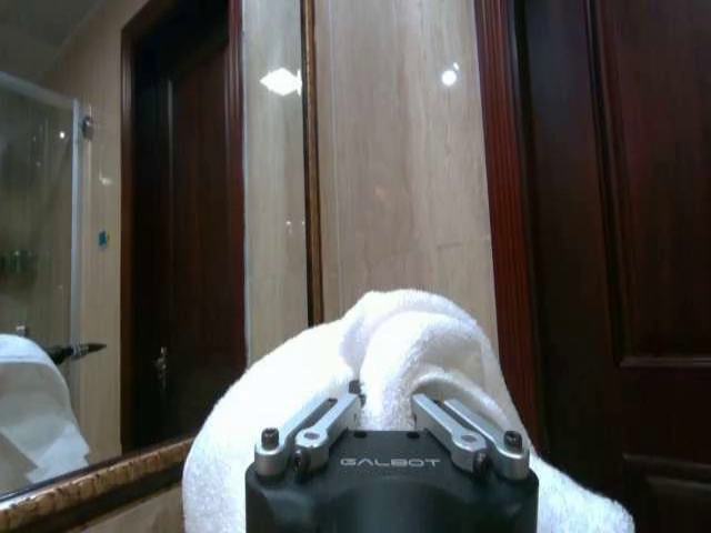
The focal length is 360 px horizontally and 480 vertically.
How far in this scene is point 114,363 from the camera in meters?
1.381

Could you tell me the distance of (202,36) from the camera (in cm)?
136.1

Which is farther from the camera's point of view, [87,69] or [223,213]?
[87,69]

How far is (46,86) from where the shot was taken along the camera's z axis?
5.791 ft

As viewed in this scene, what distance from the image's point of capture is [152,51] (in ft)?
4.767

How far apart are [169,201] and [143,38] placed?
1.624ft

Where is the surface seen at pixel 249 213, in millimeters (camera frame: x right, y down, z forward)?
(-341, -129, 1111)

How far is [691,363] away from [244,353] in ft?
3.338

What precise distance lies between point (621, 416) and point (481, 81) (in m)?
0.554

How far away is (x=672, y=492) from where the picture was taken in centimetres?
62.9

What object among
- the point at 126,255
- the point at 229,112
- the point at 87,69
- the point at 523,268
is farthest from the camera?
the point at 87,69

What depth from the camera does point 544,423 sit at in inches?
26.09

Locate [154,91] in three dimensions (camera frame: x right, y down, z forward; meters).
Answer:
(-0.838, -0.545, 1.468)

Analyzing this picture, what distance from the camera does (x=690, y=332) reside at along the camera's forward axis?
0.628 m

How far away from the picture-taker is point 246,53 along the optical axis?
1.166m

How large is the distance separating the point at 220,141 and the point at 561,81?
41.72 inches

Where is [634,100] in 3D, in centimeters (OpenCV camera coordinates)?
(52.5, -24.3, 68.8)

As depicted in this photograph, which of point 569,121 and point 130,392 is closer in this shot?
point 569,121

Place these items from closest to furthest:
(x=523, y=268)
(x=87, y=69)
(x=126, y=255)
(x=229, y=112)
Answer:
1. (x=523, y=268)
2. (x=229, y=112)
3. (x=126, y=255)
4. (x=87, y=69)

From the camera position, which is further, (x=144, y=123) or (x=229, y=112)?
(x=144, y=123)

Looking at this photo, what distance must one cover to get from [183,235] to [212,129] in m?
0.321

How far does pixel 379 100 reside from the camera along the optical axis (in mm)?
902

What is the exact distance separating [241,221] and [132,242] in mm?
557
